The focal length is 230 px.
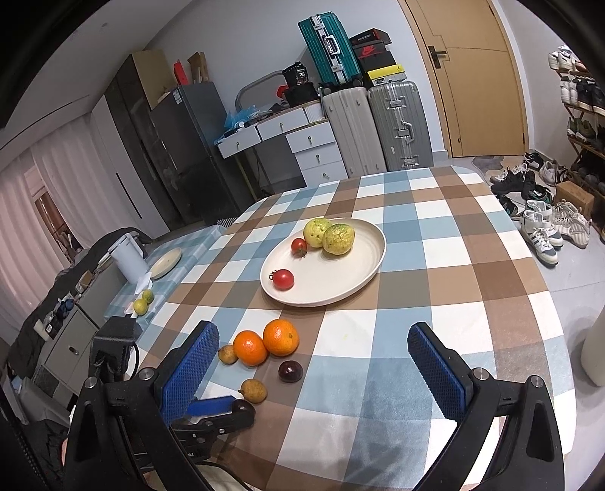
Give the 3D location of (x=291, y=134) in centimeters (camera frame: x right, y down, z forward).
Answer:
(-18.0, -105.1, 172.0)

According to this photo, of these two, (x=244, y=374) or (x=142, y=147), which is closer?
(x=244, y=374)

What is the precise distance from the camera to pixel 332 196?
0.619 metres

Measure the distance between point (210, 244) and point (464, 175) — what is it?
1.038 metres

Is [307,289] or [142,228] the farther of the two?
[142,228]

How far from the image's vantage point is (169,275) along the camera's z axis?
0.844 m

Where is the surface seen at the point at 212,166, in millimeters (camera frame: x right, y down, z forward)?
(-975, -914, 1964)

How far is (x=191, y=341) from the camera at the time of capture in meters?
0.083

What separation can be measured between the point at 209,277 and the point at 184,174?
2.234m

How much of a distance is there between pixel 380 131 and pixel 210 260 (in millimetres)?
1548

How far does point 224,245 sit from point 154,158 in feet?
8.324

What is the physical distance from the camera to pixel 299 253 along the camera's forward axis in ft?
1.366

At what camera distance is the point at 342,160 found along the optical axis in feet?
5.698

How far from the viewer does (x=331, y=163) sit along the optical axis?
181.4cm

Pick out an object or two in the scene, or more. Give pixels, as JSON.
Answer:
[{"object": "plate", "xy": [363, 272]}]

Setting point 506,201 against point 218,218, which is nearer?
point 506,201

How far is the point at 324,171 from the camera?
6.078 feet

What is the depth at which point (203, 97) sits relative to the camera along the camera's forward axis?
5.583 feet
